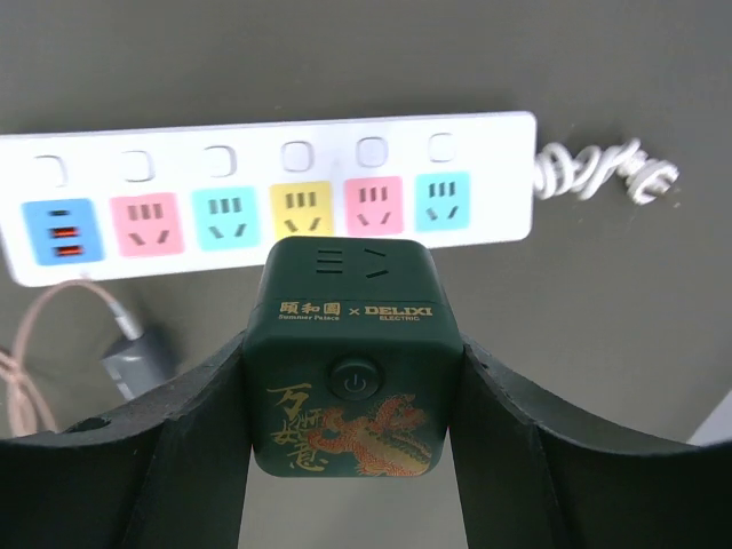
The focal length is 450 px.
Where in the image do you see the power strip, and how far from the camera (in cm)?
[275, 154], 24.2 cm

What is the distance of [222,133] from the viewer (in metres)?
0.23

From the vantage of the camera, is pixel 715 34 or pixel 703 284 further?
pixel 703 284

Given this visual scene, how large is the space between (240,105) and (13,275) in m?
0.17

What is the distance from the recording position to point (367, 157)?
25.3 centimetres

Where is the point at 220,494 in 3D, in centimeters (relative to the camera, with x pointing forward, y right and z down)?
(9.4, -3.1, 4.6)

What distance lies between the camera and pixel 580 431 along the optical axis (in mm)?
70

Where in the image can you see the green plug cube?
[356, 332]

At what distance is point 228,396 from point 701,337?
426 millimetres

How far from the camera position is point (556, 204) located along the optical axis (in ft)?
1.04

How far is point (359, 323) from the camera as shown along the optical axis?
4.43 inches

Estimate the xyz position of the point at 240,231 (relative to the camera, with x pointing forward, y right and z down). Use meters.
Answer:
(0.250, -0.070, -0.026)

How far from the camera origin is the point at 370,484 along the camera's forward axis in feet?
1.17

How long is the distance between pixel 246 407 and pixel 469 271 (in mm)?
230

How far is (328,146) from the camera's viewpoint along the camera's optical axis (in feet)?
0.81

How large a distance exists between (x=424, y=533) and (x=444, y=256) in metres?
0.25

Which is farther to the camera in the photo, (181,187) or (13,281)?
(13,281)

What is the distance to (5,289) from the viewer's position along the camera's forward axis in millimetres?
262

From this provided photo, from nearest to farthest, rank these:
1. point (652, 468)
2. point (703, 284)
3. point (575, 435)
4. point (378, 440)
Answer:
point (652, 468) → point (575, 435) → point (378, 440) → point (703, 284)
